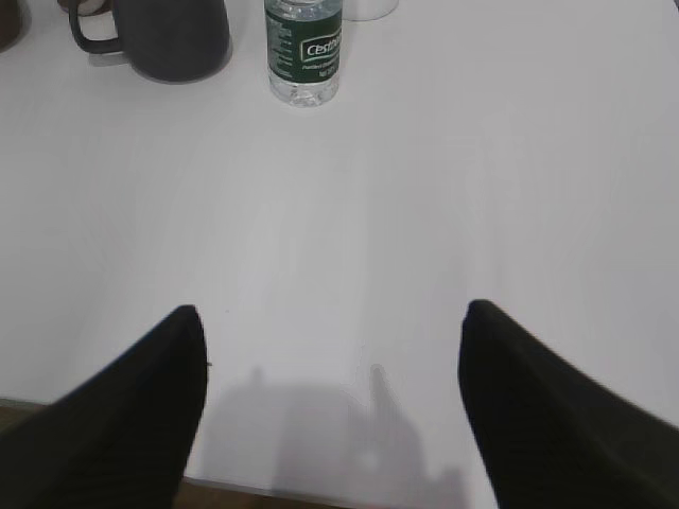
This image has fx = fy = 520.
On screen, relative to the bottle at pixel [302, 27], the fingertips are lower.
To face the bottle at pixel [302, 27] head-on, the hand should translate 2 centimetres left and 5 centimetres up.
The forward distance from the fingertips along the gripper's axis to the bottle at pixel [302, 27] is 29 centimetres.
